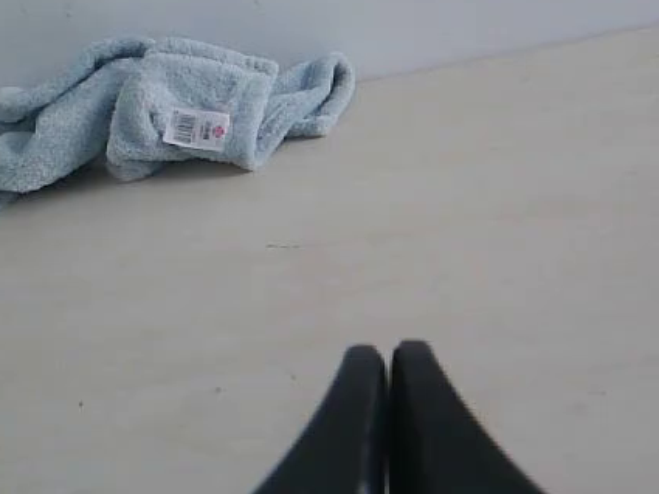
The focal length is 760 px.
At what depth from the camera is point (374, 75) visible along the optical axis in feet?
2.200

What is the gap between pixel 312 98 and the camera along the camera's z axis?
2.009 feet

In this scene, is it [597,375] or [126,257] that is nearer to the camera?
[597,375]

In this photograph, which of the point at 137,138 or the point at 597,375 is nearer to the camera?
the point at 597,375

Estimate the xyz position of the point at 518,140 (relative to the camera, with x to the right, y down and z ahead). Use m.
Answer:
(0.134, -0.076, 0.529)

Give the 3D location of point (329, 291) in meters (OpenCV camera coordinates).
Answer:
(0.000, 0.025, 0.437)

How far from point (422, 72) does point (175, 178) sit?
0.764ft

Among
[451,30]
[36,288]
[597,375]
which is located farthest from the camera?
[451,30]

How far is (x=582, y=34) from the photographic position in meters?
0.631

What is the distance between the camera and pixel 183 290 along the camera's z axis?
1.538ft

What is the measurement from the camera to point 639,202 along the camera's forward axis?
0.437m

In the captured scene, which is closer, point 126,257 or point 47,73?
point 126,257

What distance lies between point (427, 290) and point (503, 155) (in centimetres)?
14.7

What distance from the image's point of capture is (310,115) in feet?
2.014

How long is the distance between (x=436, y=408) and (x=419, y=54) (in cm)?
59.4

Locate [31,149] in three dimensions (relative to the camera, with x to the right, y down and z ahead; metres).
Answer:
(-0.227, -0.076, 0.605)

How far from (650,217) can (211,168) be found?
32.6 cm

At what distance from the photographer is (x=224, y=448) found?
1.185 feet

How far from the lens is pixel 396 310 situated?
410 millimetres

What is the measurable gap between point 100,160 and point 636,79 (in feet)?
1.432

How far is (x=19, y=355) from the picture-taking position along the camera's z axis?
0.453 m

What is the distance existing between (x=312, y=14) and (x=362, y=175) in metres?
0.183

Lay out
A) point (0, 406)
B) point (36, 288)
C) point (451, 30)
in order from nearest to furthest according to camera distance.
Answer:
point (0, 406)
point (36, 288)
point (451, 30)
